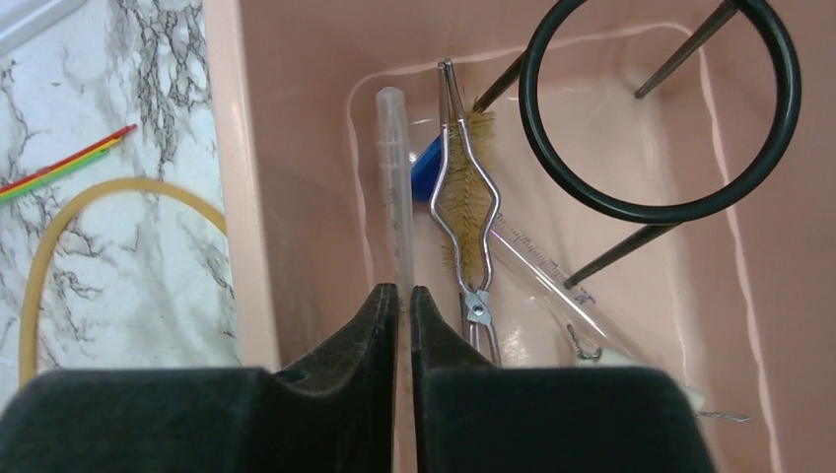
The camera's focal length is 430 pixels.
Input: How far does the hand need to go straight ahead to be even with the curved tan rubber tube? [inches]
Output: 4.9 in in the pointing direction.
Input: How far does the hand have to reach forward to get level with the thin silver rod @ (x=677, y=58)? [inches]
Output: The thin silver rod @ (x=677, y=58) is 3.7 in ahead.
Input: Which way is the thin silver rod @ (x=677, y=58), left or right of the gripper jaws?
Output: Right.
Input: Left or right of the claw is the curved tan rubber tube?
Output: Going by the photo, left.
